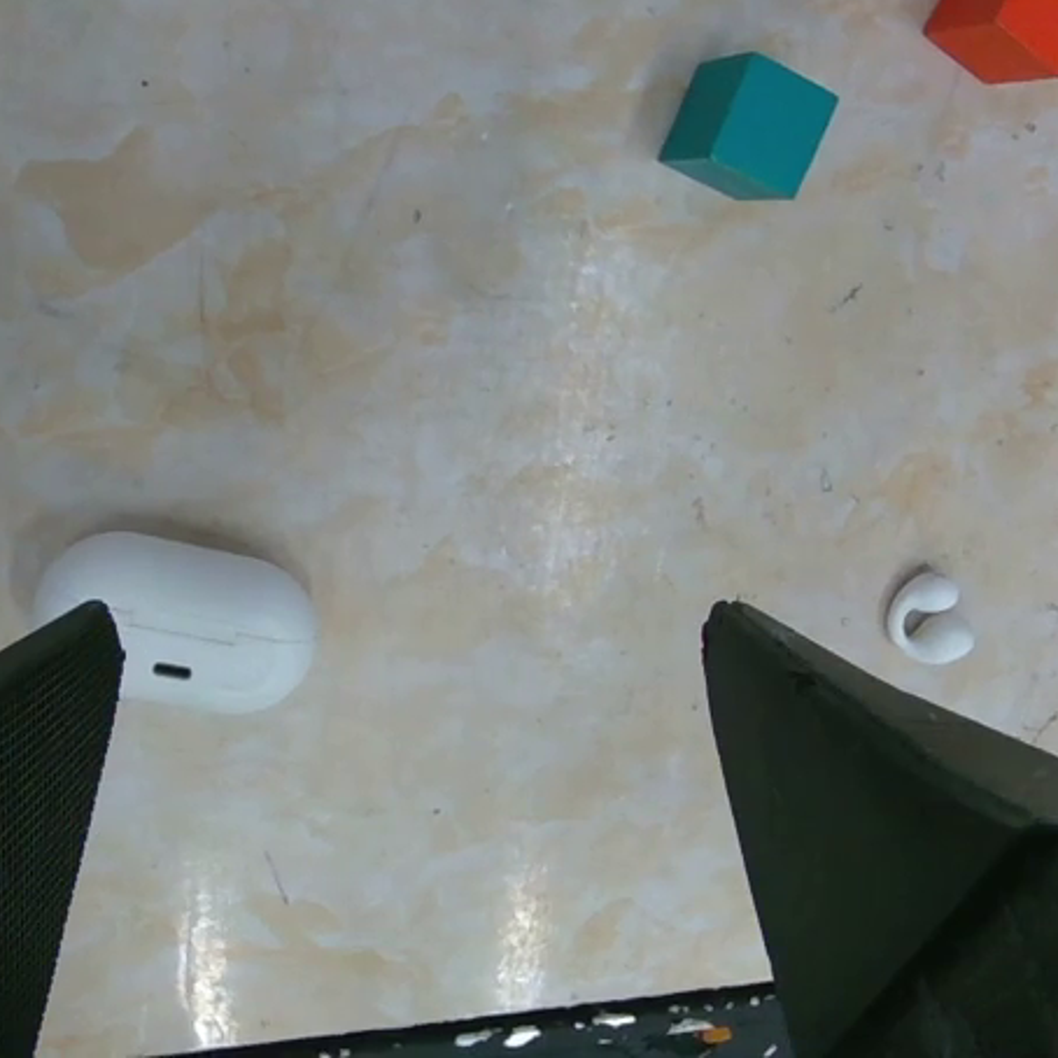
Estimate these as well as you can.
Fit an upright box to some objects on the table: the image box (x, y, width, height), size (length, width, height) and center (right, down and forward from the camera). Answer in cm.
1. teal cube: [660, 54, 179, 146]; [2.9, 2.9, 2.5]; [4.8, -9.4, 24.2] cm

